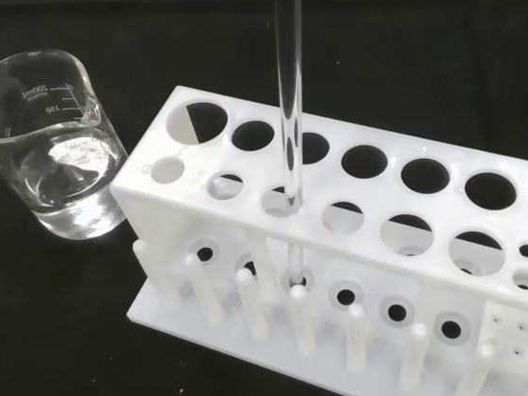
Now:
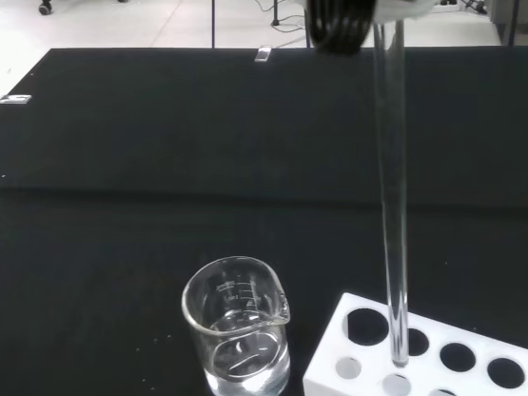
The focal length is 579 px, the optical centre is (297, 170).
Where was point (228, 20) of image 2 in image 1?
out of view
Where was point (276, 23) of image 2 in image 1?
out of view
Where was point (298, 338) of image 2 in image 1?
hidden
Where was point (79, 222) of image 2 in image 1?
out of view
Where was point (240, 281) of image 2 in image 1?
[54, 85]
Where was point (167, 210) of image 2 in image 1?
[5, 25]
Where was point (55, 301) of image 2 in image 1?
out of view
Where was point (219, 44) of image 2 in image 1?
out of view
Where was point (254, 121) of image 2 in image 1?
out of view
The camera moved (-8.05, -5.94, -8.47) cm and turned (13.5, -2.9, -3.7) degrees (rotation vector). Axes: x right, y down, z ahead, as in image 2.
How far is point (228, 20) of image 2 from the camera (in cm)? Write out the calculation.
Match in image 1: out of view, so can't triangulate
Estimated depth: about 263.9 cm
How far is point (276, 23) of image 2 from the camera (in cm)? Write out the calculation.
Match in image 1: out of view, so can't triangulate
Estimated depth: about 257.5 cm
